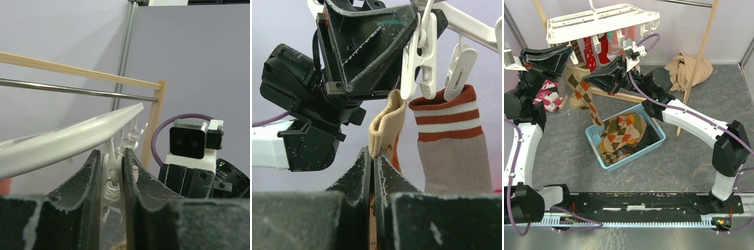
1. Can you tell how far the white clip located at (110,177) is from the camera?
Around 14 cm.
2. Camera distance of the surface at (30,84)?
Around 32 cm.
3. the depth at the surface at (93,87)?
Around 88 cm.
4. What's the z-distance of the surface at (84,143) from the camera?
Around 12 cm.
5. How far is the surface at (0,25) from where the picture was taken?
Around 56 cm.
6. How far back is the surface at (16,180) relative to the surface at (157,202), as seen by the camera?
Around 61 cm.
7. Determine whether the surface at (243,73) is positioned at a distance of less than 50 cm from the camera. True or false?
False.
